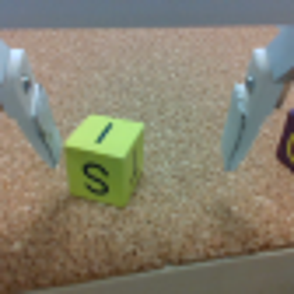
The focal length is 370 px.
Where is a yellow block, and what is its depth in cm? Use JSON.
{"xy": [103, 159], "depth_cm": 18.8}
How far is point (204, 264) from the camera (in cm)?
18.1
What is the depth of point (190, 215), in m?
0.202
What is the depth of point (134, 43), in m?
0.406
